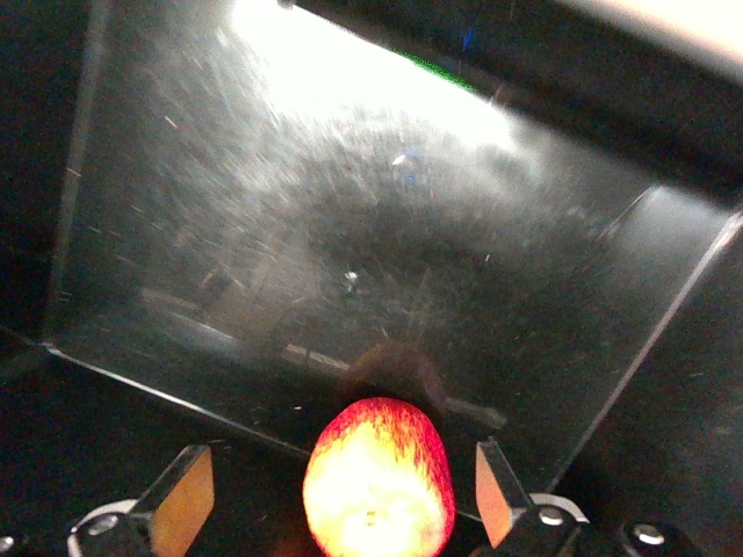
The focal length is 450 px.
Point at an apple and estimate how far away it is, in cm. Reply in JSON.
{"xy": [377, 482], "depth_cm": 19.1}
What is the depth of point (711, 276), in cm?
20.7
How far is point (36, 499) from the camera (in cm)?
19.0
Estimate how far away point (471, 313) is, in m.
0.23
